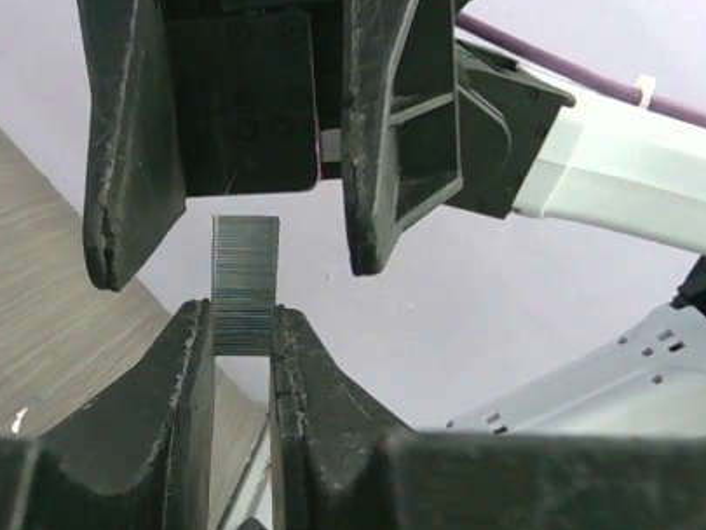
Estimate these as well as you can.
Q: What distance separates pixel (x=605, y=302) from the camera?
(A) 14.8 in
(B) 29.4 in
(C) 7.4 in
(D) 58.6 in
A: B
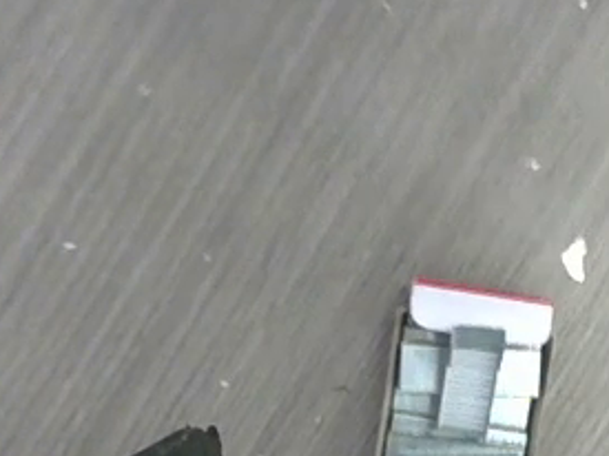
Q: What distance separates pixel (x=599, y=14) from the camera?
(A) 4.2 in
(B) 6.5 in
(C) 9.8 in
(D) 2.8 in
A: C
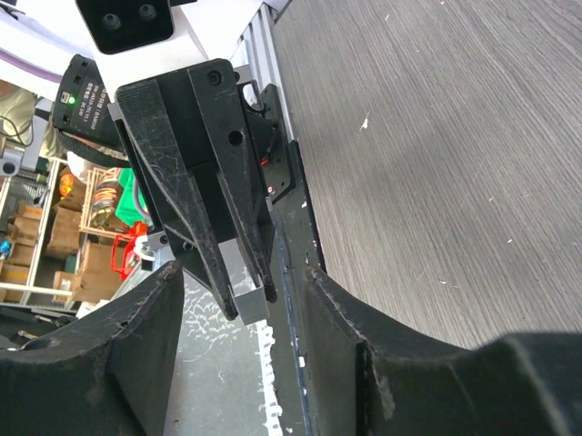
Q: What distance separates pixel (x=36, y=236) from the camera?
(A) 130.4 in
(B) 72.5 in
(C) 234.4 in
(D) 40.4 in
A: A
